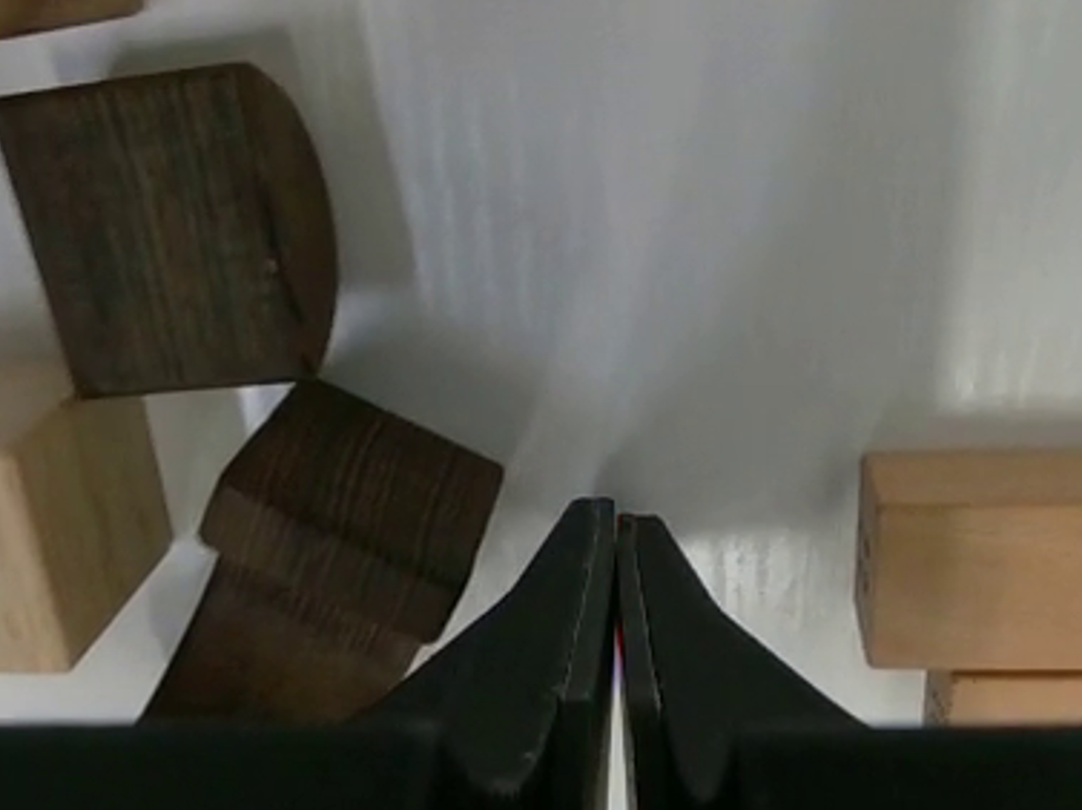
What's the dark brown block @ column 176, row 205's width? (Unit: inches) -> My estimate is 1.3 in.
What distance is the dark brown block @ column 176, row 205 from the camera at? (Unit: inches) -> It's about 4.8 in away.
